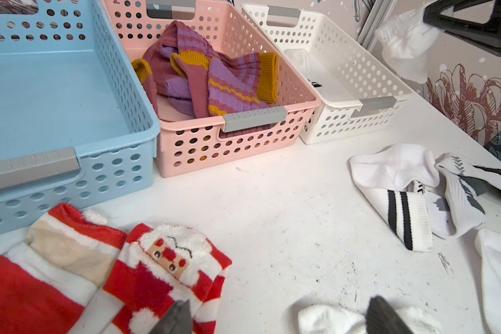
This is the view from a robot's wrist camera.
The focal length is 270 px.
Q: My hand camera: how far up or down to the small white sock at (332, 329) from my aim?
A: 137 millimeters down
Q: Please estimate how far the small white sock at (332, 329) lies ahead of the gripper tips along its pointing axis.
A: ~79 millimeters
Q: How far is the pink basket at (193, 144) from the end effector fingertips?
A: ~218 millimeters
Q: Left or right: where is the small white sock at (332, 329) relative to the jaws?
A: Right
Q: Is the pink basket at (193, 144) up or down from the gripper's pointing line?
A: Down
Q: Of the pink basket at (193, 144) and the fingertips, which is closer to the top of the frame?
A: The pink basket at (193, 144)
